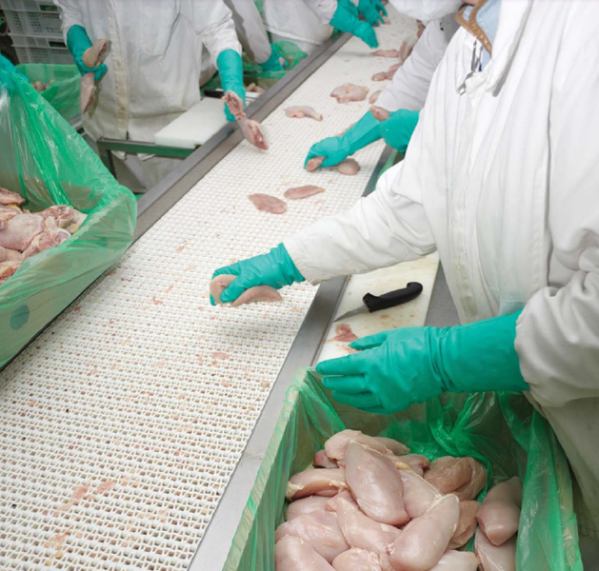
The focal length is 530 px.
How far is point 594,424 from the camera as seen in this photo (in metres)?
0.94

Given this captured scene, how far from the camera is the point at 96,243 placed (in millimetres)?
1422

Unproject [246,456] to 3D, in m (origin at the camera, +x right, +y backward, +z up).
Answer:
(-0.11, -1.05, -0.34)

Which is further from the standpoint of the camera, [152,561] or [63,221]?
[63,221]

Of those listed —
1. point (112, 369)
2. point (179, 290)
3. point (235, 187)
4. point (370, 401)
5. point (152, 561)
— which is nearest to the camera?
point (152, 561)

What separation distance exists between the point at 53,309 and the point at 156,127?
2.47 metres

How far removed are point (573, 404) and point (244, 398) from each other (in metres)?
0.66

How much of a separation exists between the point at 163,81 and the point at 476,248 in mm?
2835

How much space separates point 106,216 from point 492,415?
1.11 meters

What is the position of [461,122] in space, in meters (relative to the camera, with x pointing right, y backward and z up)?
(0.35, -1.12, 0.35)

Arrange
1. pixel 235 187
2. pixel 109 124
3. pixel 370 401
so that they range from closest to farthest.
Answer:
pixel 370 401 < pixel 235 187 < pixel 109 124

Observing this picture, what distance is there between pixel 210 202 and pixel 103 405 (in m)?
0.95

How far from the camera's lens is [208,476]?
1012 mm

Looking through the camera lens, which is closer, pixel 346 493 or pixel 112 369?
pixel 346 493

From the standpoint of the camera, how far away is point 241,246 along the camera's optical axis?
5.52 ft

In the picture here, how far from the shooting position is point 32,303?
1239 mm

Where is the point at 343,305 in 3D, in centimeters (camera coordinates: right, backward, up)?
(12, -149, -6)

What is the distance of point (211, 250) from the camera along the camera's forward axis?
65.8 inches

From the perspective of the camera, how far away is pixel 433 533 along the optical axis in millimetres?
895

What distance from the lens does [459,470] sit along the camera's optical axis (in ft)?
3.46

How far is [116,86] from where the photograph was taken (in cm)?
324

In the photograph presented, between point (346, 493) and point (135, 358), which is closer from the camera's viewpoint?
point (346, 493)

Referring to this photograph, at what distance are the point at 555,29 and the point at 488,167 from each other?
250mm
